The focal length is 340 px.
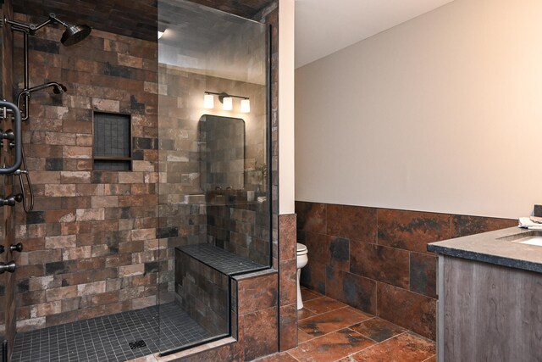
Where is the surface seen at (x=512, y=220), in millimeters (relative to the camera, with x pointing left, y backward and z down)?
(-1578, -2238, 260)

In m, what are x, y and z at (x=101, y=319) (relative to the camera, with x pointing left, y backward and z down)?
(1.49, -3.00, 1.21)

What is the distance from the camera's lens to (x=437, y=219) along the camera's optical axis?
2664 millimetres

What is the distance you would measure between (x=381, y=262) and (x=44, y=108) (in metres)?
3.17

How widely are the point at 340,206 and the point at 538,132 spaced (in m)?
1.74

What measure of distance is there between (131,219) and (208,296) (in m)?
1.22

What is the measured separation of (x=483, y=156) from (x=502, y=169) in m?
0.15

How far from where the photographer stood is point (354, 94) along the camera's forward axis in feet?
11.0

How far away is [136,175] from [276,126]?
1523 mm

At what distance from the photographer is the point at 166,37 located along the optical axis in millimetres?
2273

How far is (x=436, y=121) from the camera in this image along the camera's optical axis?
8.83 ft

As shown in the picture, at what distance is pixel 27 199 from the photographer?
281 cm

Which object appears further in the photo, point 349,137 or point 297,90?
point 297,90

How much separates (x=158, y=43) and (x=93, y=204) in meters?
1.60

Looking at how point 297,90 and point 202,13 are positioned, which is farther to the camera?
point 297,90

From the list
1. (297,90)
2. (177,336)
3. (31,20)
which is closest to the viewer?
(177,336)

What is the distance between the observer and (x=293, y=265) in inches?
101

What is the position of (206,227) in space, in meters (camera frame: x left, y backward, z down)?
(0.48, -2.52, 0.34)

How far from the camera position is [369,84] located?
10.5ft

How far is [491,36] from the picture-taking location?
236 cm

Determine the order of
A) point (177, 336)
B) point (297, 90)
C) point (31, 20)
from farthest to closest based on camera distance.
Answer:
point (297, 90) > point (31, 20) > point (177, 336)

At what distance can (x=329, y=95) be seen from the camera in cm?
363

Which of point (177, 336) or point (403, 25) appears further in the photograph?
point (403, 25)
